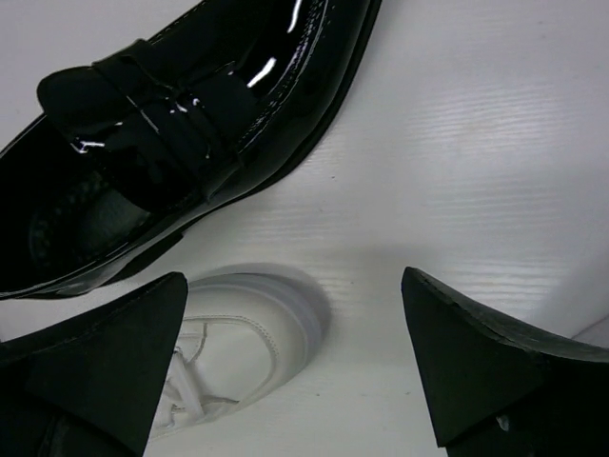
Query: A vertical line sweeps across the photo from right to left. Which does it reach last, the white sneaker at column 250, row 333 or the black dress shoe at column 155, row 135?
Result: the black dress shoe
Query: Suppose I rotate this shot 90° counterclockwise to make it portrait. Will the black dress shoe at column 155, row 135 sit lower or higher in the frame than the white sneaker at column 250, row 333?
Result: lower
